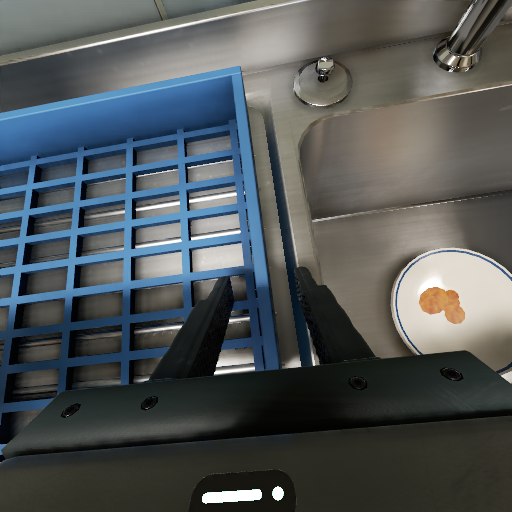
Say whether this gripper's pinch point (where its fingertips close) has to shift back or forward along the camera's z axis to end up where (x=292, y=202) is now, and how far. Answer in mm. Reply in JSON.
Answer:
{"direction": "forward", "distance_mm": 43}

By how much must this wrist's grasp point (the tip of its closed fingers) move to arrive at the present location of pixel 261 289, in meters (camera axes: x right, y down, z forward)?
(-0.003, 0.000, -0.031)

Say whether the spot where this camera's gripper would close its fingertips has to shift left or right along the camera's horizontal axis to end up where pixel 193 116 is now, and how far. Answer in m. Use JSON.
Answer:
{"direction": "left", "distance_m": 0.077}

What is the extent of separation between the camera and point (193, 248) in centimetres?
24.8

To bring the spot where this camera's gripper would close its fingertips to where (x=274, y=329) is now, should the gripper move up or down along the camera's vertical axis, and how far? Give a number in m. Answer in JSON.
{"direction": "down", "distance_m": 0.027}

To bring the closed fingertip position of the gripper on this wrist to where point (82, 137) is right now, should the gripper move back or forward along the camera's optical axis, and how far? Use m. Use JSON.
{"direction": "forward", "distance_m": 0.072}

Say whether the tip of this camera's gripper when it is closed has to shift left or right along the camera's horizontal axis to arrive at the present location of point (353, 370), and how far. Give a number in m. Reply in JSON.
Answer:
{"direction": "right", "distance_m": 0.021}

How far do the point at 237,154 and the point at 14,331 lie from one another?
0.972ft

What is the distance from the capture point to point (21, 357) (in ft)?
0.807

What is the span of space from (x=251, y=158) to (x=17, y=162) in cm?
32.0

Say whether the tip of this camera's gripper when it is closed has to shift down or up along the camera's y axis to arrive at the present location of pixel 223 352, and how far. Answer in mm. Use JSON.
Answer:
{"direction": "down", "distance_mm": 67}

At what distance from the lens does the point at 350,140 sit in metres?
0.312

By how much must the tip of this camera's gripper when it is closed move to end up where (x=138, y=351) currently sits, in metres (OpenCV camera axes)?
(-0.118, 0.065, 0.019)

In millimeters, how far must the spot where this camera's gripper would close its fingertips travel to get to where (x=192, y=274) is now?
77

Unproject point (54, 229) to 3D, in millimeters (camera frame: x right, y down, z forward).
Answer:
(-236, -31, 279)

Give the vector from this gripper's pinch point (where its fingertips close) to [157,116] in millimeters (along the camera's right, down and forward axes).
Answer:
(-115, -179, 56)

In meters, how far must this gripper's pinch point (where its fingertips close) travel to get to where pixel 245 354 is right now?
0.072

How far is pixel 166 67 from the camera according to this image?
282mm

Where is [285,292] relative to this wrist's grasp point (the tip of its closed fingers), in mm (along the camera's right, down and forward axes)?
(22, 11, 28)

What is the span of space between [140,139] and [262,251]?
0.753ft
